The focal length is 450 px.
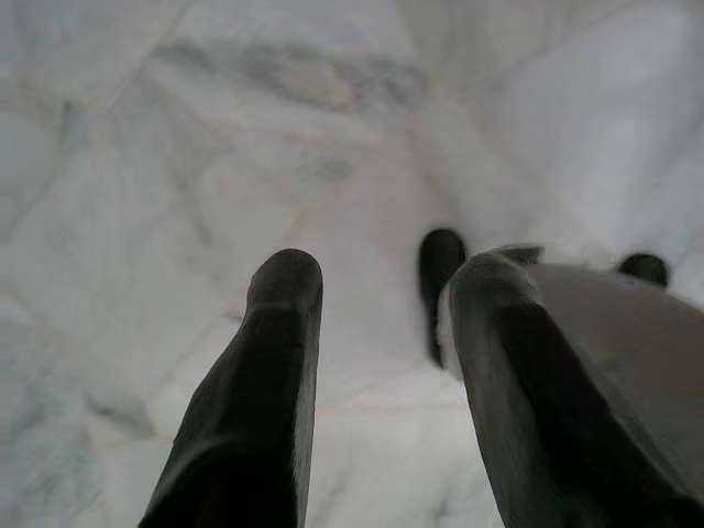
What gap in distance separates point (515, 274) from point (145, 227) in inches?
25.73

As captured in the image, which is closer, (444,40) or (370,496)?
(444,40)

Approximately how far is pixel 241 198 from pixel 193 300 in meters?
0.17

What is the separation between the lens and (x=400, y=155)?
0.60 metres

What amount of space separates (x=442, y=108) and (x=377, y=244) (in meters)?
0.20

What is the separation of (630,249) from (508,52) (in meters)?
0.31

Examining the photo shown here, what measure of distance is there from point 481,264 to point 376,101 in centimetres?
54.9

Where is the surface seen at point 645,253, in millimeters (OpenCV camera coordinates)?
(397, -16, 598)

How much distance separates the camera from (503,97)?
590 mm

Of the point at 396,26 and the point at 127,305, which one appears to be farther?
the point at 127,305

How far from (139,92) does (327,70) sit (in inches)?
10.66

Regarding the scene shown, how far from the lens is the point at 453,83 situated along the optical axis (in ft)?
1.94

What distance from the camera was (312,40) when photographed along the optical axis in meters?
0.60

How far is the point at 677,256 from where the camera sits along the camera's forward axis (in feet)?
1.96

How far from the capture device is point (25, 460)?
2.302 feet

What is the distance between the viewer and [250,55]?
23.84 inches

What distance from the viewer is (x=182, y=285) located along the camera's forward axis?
651 mm

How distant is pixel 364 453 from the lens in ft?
2.14

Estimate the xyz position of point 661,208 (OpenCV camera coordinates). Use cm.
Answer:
(41.5, -7.7, 59.0)

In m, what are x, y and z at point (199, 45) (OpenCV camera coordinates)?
(-0.215, -0.306, 0.610)
